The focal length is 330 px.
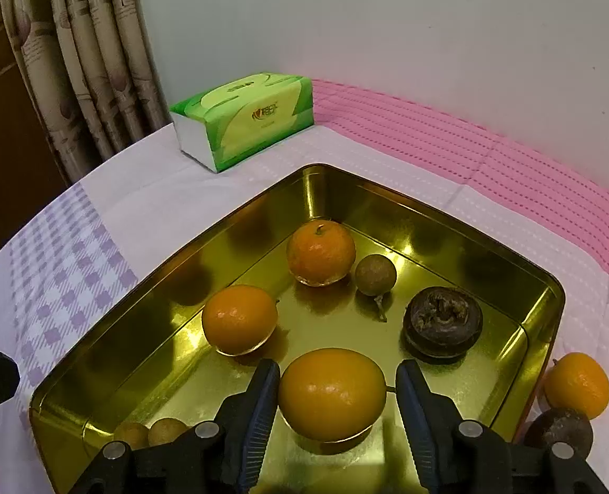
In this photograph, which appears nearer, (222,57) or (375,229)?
(375,229)

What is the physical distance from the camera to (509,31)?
0.252m

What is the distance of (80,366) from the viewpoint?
0.144m

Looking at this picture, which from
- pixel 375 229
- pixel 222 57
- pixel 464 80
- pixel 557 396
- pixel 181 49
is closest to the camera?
pixel 557 396

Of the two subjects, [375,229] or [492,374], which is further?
[375,229]

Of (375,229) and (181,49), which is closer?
(375,229)

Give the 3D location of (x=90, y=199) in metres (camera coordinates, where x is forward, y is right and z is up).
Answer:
(0.356, -0.280, 0.069)

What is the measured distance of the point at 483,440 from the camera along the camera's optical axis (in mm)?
58

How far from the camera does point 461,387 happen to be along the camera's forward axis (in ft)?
0.479

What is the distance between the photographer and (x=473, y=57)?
0.306m

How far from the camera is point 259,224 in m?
0.210

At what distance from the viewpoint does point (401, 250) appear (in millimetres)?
207

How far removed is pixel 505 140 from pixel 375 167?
0.595 feet

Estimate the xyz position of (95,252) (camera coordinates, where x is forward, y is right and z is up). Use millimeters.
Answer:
(286, -216, 1)

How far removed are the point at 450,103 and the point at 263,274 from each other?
340mm

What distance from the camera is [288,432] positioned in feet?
0.480

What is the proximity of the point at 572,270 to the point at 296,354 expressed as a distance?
21.6 cm

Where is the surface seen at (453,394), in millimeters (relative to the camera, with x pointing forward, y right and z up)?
(144, 78, -76)

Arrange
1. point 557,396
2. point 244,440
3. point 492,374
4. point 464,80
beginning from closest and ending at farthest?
point 244,440
point 557,396
point 492,374
point 464,80

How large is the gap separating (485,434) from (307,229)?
151mm

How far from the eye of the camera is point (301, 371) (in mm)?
103

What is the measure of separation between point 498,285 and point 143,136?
1233mm

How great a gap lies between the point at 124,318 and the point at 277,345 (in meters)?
0.091
